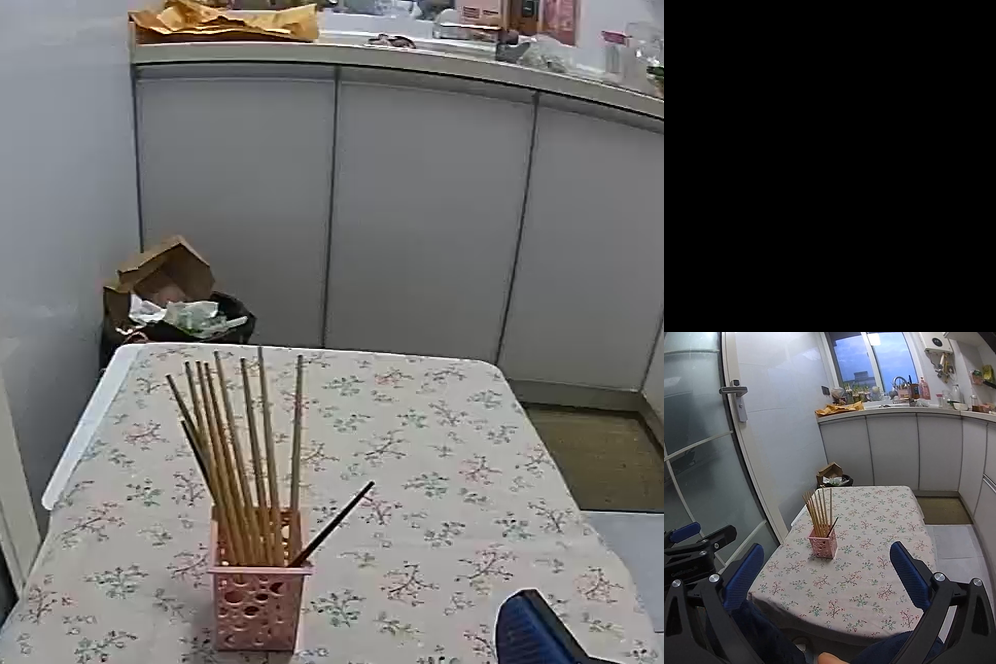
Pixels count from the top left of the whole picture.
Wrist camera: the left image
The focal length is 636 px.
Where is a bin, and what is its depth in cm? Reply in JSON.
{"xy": [181, 318], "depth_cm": 105.2}
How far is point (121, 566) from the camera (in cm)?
58.5
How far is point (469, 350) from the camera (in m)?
1.356
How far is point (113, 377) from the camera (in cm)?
89.7
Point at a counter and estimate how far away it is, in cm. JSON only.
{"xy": [449, 60], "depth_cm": 101.2}
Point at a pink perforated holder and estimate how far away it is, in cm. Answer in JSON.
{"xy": [257, 606], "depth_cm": 48.2}
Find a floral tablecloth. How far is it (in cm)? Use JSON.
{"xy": [449, 472], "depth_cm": 72.0}
